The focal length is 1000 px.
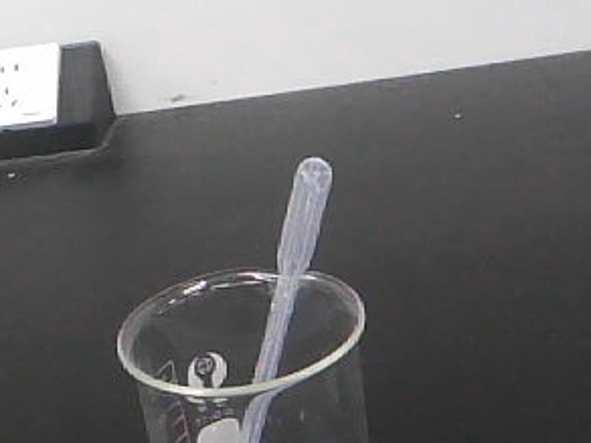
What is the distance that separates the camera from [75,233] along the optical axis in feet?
2.054

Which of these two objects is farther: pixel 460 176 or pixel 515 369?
pixel 460 176

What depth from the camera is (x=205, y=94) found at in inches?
33.87

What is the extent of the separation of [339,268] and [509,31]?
384mm

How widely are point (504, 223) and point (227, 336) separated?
0.265m

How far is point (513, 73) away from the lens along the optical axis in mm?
808

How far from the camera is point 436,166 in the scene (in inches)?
25.62

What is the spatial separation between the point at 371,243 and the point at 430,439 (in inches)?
7.27

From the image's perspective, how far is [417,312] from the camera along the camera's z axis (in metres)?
0.478

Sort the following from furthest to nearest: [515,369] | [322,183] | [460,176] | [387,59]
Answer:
[387,59], [460,176], [515,369], [322,183]

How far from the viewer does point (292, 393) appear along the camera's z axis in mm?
275

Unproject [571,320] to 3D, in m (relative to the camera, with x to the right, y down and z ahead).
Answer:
(0.123, 0.045, 0.456)

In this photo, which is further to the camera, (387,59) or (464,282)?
(387,59)

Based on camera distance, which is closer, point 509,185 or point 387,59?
point 509,185

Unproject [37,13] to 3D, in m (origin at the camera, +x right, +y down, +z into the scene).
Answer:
(-0.215, -0.174, 0.834)

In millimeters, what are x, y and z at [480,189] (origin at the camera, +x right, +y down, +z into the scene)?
(110, -19, 607)

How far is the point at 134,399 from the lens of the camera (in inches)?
17.06

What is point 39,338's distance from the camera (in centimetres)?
49.9

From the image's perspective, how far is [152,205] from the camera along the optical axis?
2.142ft

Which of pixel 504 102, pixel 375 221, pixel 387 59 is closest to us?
pixel 375 221

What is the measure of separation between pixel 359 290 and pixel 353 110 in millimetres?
303

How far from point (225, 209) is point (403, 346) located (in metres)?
0.211

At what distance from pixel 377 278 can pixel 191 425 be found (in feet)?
0.819
